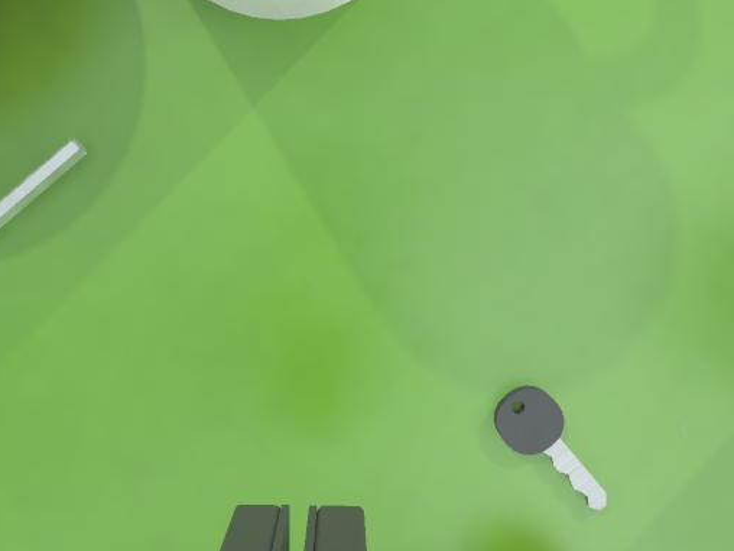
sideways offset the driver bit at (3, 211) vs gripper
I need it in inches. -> The left/right gap between the gripper fingers and the driver bit at (3, 211) measures 4 in to the left.
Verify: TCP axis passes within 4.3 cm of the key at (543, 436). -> no
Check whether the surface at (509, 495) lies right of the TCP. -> yes
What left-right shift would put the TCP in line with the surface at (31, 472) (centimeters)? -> Compared with the fingertips, the surface at (31, 472) sits off to the side by 9 cm to the left.
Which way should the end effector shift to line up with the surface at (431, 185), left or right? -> To line up with the surface at (431, 185), the gripper must shift right.
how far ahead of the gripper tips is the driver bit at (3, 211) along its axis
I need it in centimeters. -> Along where the gripper points, the separation between its tips and the driver bit at (3, 211) is 4 cm.
